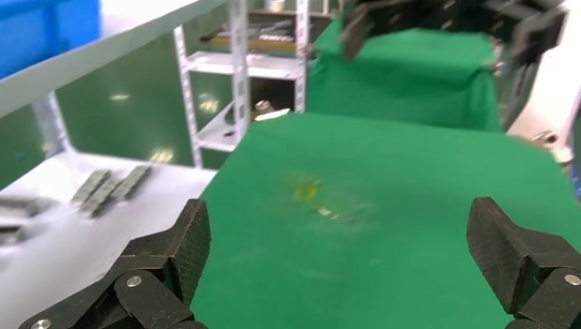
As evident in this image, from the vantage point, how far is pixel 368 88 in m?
1.311

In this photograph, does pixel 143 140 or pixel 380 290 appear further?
pixel 143 140

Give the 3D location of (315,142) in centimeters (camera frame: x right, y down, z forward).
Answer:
(4.7, -4.0, 74.1)

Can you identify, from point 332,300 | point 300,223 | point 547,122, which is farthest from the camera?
point 547,122

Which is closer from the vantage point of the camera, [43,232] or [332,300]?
[332,300]

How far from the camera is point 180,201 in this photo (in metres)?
0.737

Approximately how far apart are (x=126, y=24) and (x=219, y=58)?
1.058m

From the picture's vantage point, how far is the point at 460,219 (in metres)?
0.562

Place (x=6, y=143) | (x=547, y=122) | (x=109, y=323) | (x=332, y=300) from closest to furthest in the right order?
(x=109, y=323) < (x=332, y=300) < (x=547, y=122) < (x=6, y=143)

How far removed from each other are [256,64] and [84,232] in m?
0.977

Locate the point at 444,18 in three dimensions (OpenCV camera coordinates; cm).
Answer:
(11.7, -11.1, 31.0)

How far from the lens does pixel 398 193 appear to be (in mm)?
612

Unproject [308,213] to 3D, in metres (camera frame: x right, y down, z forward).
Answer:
(0.026, 0.069, 0.572)

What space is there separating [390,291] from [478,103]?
100.1cm

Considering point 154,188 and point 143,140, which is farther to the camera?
point 143,140

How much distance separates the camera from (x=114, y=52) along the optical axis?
42.2 cm

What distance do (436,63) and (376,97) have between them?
20.8 cm

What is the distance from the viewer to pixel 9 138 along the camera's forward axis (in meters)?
2.276

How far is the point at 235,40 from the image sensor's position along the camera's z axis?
2.480 feet

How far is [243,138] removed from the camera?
74.6 cm

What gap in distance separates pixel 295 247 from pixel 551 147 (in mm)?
1567

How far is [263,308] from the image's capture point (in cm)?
43.9

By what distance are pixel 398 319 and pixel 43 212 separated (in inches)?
23.32
